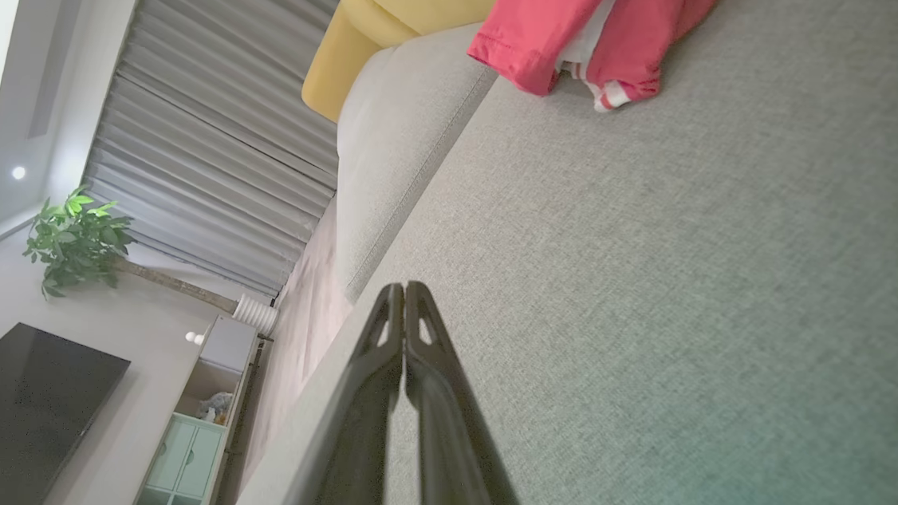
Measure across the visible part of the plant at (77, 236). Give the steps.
Physical span ≈ 69.2 cm
Opposite edges: (69, 194), (86, 284)
Apparent span = sqrt((86 - 69)^2 + (284 - 194)^2) = 92 px
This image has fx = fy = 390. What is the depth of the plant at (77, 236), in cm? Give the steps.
Depth = focal length * physical span / apparent span = 390 * 69.2 / 92 = 293.3 cm
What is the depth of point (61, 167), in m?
3.302
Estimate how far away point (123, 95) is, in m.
3.174
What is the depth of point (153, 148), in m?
3.394
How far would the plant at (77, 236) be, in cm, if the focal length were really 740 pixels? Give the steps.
Depth = focal length * physical span / apparent span = 740 * 69.2 / 92 = 556.6 cm
